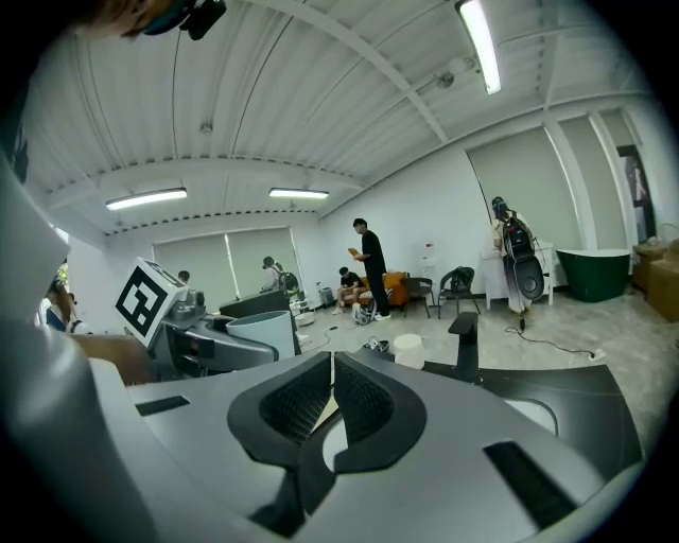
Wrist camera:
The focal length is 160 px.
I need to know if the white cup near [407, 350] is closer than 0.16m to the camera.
no
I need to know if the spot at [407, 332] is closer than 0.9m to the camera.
no
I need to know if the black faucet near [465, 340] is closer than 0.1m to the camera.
no
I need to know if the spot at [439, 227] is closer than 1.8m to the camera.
no
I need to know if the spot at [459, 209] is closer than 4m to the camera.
yes
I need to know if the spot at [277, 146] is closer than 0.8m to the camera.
no
